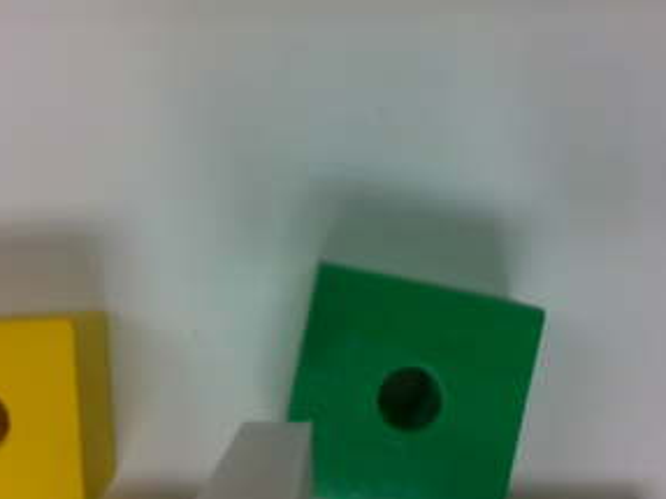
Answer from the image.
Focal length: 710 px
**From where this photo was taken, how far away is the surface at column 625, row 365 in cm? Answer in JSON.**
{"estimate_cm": 21.5}

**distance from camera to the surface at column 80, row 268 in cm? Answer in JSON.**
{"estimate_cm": 20.6}

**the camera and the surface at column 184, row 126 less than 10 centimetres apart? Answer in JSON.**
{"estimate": false}

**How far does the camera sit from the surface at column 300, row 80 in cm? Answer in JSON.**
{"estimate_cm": 20.7}

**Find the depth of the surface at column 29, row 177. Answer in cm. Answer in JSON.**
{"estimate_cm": 20.5}

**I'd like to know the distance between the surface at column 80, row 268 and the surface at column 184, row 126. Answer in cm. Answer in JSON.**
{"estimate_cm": 5.0}

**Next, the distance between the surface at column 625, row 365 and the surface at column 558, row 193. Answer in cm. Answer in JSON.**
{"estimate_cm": 5.6}

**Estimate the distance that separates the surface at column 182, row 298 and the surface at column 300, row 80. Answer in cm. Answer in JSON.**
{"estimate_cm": 7.2}

